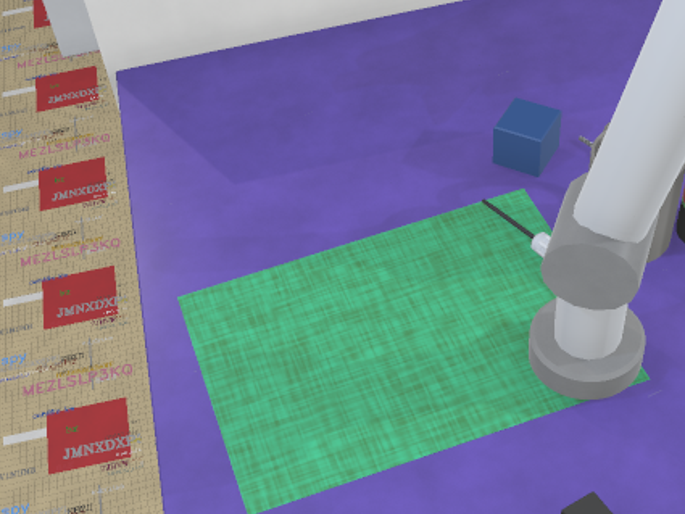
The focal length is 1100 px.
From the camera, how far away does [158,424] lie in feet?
3.234

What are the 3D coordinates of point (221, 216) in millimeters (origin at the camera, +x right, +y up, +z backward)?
(-128, 42, -1156)

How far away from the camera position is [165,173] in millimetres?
1208

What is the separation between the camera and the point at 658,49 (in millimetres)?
709

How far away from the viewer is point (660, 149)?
75.7cm

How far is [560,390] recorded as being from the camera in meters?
0.964

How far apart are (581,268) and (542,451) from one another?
0.585ft

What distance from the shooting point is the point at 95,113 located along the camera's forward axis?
2.539 metres

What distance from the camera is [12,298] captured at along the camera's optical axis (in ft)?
7.145

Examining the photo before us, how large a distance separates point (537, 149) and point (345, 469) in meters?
0.397

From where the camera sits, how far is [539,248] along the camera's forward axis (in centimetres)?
106.8

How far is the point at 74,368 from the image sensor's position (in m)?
2.047

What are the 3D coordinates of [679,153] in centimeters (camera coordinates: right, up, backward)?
(23.1, 7.0, -76.5)

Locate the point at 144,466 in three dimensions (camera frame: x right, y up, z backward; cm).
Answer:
(-34.6, -36.6, -188.9)
